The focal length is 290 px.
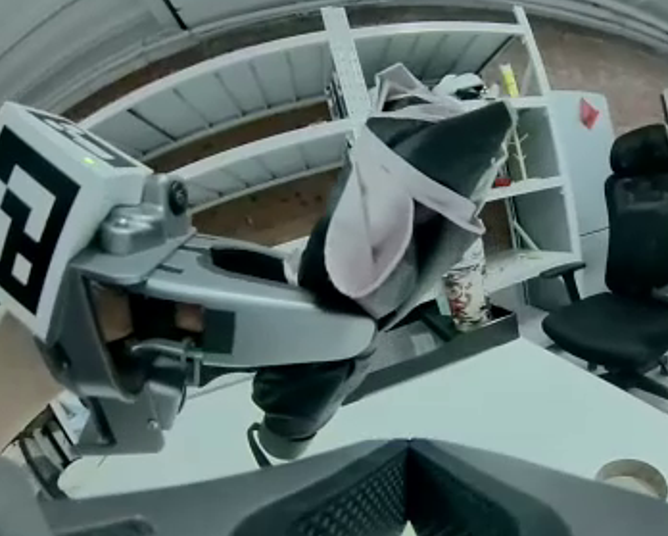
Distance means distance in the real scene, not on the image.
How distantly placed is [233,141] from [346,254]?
193.6cm

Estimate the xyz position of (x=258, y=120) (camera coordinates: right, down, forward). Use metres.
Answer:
(-0.489, -0.895, 1.752)

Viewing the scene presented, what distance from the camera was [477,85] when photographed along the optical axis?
1.219 metres

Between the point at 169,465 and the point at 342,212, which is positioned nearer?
the point at 342,212

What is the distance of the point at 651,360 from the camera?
513mm

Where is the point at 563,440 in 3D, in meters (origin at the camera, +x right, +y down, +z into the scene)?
(0.198, 0.156, 0.177)

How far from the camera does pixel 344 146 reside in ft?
4.688

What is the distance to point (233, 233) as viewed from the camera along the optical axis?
183.3 cm

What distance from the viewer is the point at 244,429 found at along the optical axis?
16.89 inches

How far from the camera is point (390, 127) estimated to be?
0.341ft

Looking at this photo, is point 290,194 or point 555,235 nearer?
point 555,235

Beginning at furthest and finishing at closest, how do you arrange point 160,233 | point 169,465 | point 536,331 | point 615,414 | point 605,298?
point 536,331 → point 605,298 → point 169,465 → point 615,414 → point 160,233

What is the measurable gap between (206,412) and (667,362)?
1674 millimetres

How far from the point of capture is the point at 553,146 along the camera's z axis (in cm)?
117.2

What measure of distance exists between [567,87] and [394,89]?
9.441ft

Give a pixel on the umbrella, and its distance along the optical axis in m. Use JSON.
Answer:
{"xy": [390, 204], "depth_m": 0.101}

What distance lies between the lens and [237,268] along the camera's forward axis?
182mm

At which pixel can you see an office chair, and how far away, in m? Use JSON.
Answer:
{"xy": [649, 250], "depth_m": 0.710}

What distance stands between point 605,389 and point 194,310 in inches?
14.36
